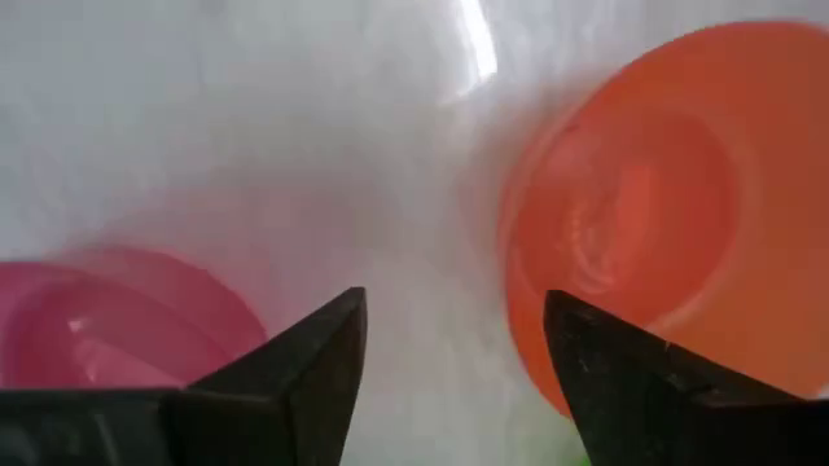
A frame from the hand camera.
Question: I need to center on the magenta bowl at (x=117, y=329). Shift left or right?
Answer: Left, that's it.

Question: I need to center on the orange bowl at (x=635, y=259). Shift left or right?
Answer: Right, that's it.

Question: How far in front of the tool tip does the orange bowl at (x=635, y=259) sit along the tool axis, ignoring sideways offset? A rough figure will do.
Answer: Roughly 6 cm ahead of the tips.

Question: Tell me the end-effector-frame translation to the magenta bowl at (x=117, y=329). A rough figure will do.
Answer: Shift 12 cm left, 3 cm down and 3 cm forward.

